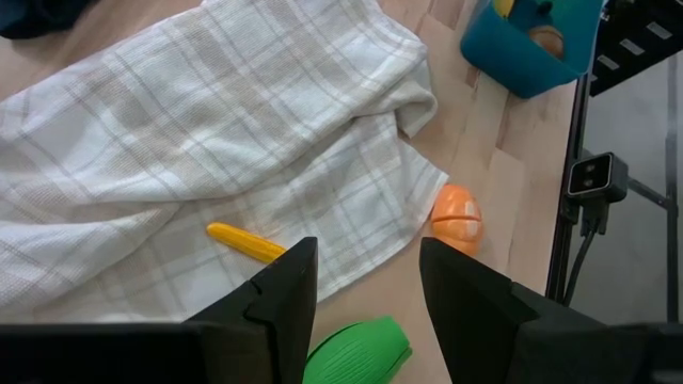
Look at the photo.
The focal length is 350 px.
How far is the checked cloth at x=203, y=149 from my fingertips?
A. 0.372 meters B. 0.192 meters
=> B
